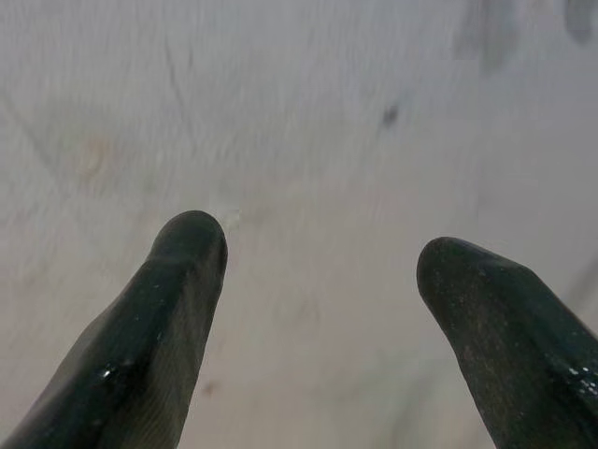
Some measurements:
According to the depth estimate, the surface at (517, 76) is 19 cm from the camera.
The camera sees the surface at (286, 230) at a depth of 22 cm.
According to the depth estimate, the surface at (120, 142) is 18 cm from the camera.
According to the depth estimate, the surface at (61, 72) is 17 cm from the camera.
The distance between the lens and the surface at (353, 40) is 17 cm.
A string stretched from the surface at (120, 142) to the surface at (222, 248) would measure 12 cm.
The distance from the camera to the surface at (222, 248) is 10 cm.
